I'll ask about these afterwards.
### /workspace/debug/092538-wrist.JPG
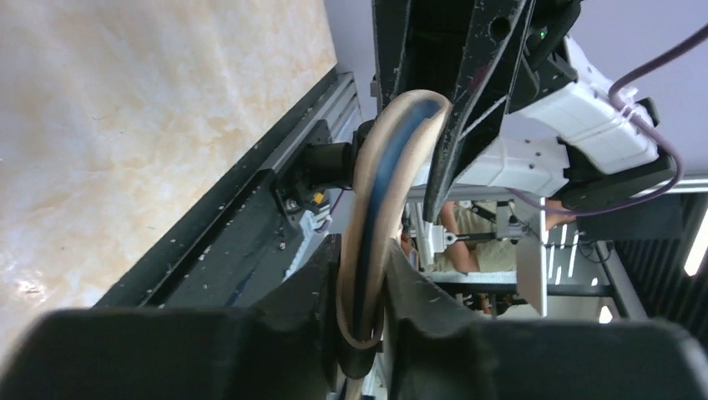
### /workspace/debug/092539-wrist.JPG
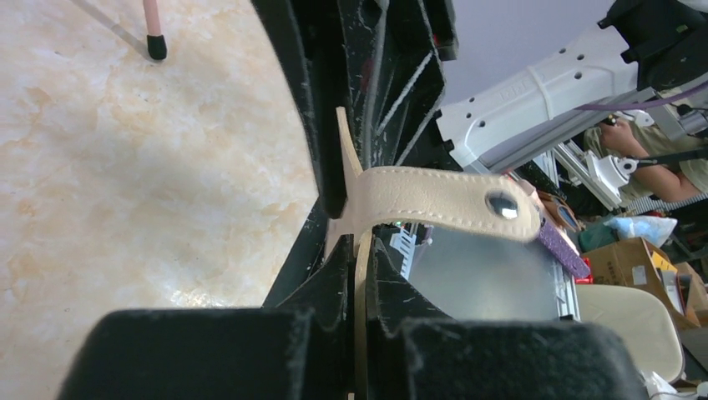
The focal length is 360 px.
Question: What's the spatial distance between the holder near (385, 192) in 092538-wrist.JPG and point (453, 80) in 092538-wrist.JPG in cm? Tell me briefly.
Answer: Roughly 12.0 cm.

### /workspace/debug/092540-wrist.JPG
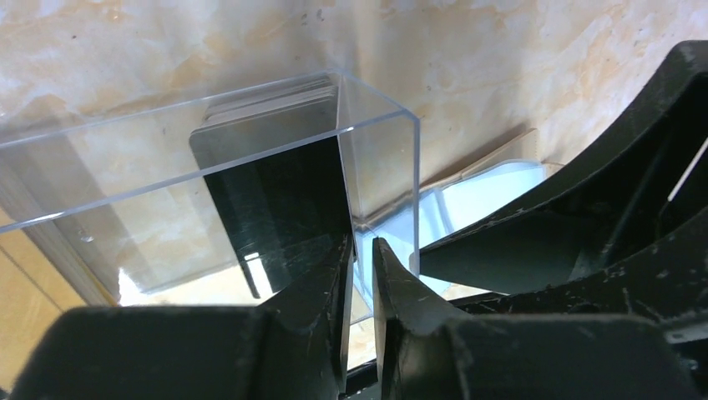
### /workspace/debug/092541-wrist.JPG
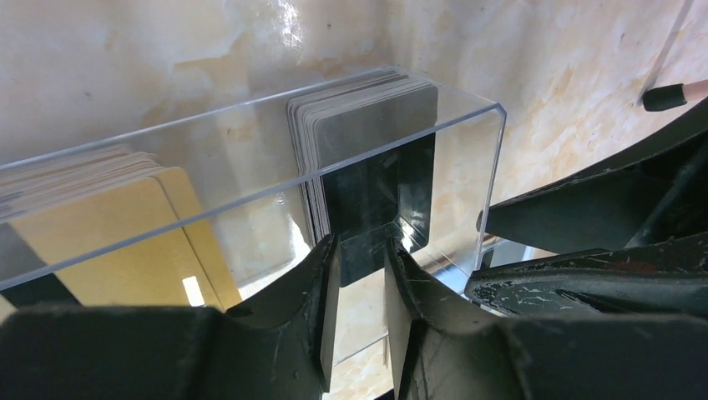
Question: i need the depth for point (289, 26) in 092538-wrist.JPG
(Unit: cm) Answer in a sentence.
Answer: I'd say 48.7 cm.

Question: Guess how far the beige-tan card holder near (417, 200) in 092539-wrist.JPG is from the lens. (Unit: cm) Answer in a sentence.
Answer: I'd estimate 10.1 cm.

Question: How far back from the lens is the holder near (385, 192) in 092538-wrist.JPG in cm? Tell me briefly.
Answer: Close to 8.9 cm.

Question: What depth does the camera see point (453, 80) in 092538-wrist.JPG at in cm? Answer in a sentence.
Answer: I'd say 18.5 cm.

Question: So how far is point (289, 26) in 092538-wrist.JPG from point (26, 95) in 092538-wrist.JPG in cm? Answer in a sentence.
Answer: They're about 35.6 cm apart.

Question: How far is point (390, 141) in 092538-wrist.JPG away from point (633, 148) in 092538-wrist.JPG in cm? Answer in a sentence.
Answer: They're about 38.8 cm apart.

